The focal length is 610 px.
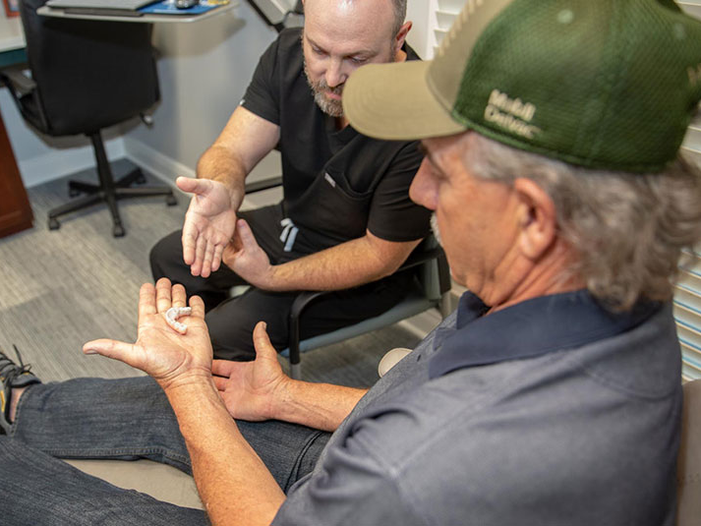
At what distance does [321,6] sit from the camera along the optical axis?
1.34 metres

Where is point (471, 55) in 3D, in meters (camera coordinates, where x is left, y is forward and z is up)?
(-0.13, 0.67, 0.23)

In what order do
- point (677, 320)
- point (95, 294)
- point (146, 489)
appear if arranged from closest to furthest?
1. point (146, 489)
2. point (677, 320)
3. point (95, 294)

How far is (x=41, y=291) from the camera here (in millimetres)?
2457

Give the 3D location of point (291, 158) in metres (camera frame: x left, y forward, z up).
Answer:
(0.16, 1.68, 0.29)

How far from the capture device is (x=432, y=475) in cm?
62

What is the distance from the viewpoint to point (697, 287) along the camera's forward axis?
56.6 inches

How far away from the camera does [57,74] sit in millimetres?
2424

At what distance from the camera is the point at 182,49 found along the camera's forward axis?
279cm

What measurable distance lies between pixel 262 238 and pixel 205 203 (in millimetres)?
432

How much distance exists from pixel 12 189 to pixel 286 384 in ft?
6.97

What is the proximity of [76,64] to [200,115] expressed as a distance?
57 centimetres

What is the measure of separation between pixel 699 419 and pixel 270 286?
978 millimetres

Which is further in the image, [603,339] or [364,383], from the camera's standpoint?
[364,383]

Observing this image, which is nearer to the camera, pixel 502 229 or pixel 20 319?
pixel 502 229

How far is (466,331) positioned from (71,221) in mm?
2656

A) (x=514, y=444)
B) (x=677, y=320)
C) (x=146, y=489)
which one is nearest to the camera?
(x=514, y=444)

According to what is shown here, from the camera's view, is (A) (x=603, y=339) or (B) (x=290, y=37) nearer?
(A) (x=603, y=339)

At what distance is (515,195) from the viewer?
67 centimetres

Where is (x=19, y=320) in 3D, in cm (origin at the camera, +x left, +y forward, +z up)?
(124, 230, -21)

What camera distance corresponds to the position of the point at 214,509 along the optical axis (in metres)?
0.88

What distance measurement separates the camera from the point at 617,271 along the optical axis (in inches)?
25.2

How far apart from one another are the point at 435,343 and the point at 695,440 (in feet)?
1.19
